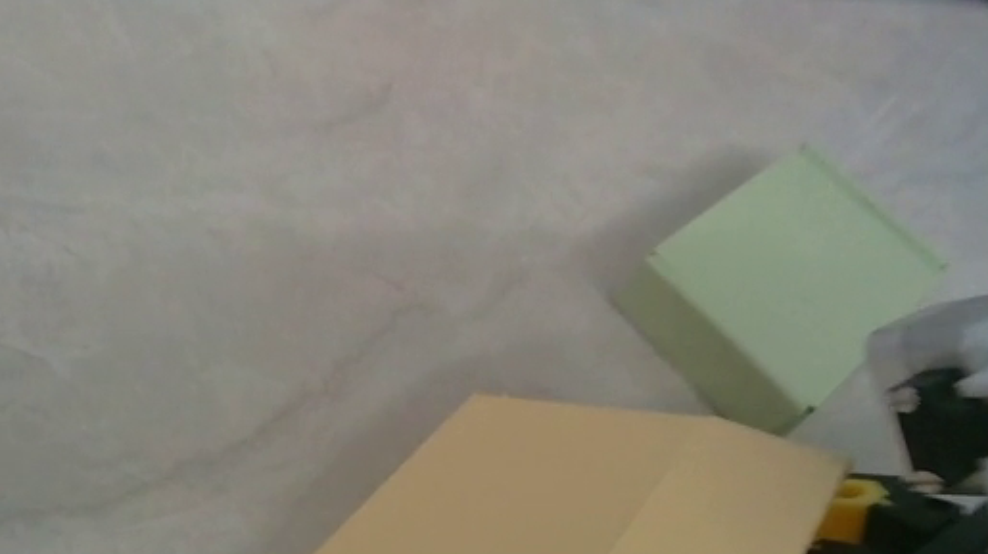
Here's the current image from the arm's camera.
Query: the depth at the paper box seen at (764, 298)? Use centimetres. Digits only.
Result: 36.3
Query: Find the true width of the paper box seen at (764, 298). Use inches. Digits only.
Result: 4.0
